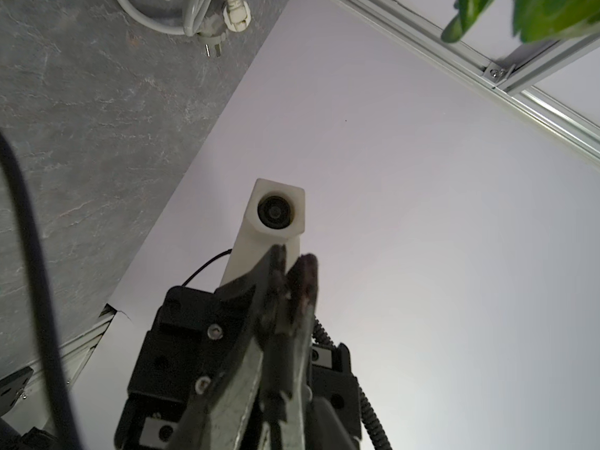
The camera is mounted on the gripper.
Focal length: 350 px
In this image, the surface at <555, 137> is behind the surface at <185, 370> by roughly 20.9 inches.
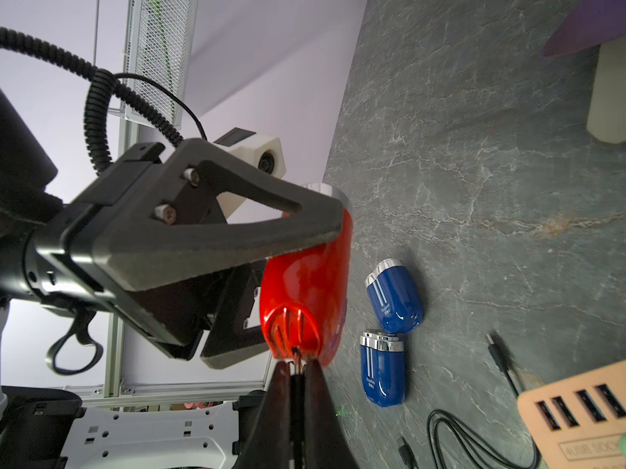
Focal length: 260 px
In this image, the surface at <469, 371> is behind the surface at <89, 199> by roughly 5.4 inches.
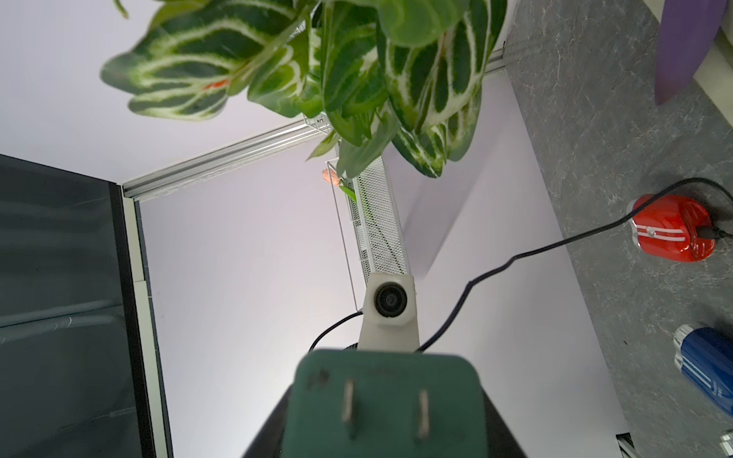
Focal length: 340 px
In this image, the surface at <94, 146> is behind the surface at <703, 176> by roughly 17.1 inches.
